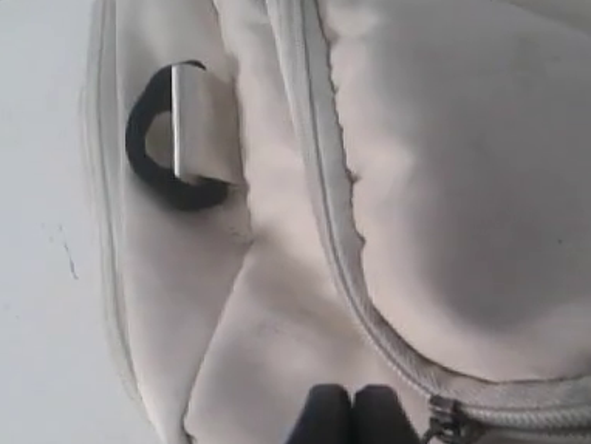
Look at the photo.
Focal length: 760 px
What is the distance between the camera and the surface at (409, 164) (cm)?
Approximately 17.9 centimeters.
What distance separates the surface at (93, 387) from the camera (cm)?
Approximately 43.9 centimeters.
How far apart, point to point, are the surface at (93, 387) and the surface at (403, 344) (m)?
Approximately 0.310 meters.
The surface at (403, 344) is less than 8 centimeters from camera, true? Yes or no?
No.
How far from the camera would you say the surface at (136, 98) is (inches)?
Approximately 9.9 inches.
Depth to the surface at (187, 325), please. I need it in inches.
Approximately 7.9 inches.
